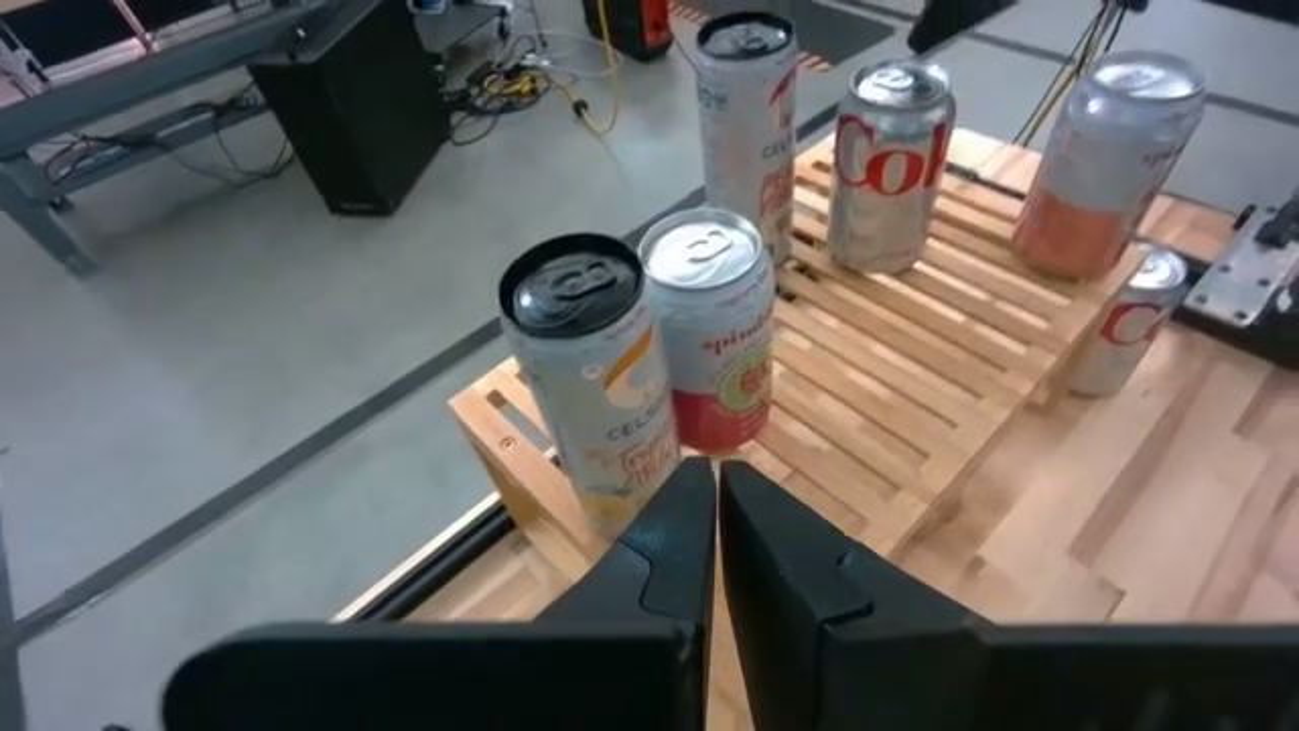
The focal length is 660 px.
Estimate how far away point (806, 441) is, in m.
0.365
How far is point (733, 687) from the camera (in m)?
0.319
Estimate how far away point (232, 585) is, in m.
1.466
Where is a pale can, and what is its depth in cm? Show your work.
Pixel: (1151, 295)
Endpoints: (1097, 394), (1171, 252)
Size in pixels = sqrt((1171 - 1097)**2 + (394 - 252)**2) = 160 px
Physical size ~ 12.5 cm
Distance from the camera = focal length * physical size / size in pixels = 660 * 12.5 / 160 = 51.6 cm
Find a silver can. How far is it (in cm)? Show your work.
Pixel: (900, 104)
Endpoints: (879, 270), (902, 62)
Size in pixels = sqrt((902 - 879)**2 + (270 - 62)**2) = 209 px
Physical size ~ 12.4 cm
Distance from the camera = focal length * physical size / size in pixels = 660 * 12.4 / 209 = 39.2 cm
